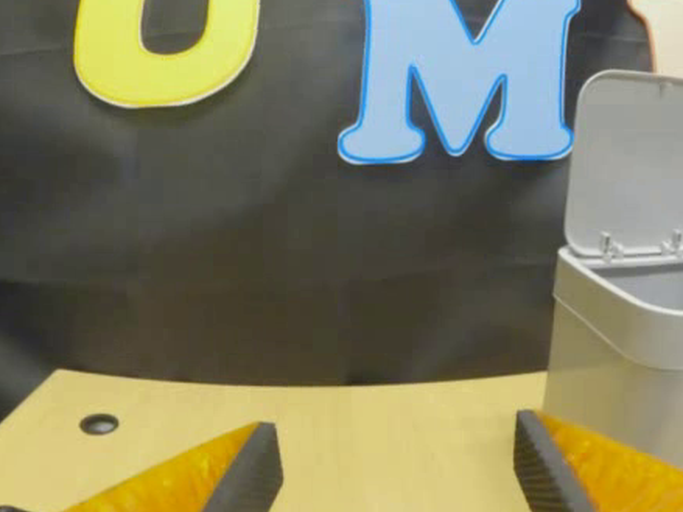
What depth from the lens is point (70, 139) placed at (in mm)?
665

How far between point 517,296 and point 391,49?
1.631 ft

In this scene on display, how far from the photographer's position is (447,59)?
0.68 meters

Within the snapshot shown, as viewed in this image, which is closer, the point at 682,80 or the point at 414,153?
the point at 682,80

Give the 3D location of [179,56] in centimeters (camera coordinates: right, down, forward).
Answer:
(-24.2, -32.0, 64.2)

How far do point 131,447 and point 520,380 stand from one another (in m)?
0.62

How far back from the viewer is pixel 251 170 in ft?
2.31

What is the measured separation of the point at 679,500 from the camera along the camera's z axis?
0.274ft

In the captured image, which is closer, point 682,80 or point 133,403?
point 682,80

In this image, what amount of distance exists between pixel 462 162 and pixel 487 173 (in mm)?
46

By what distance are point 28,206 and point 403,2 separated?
69.6cm

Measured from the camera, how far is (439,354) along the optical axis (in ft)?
2.69

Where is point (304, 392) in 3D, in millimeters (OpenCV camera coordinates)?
(-63, 254, 783)

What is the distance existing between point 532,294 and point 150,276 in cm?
62.6

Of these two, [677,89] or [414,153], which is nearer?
[677,89]

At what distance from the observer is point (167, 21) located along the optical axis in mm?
639

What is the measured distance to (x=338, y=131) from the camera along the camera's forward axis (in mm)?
697

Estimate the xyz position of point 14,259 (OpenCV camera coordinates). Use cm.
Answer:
(-55.8, 2.3, 71.9)

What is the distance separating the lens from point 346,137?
70.1 cm

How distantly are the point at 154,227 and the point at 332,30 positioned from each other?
0.43 metres

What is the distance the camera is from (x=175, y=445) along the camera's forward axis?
634mm
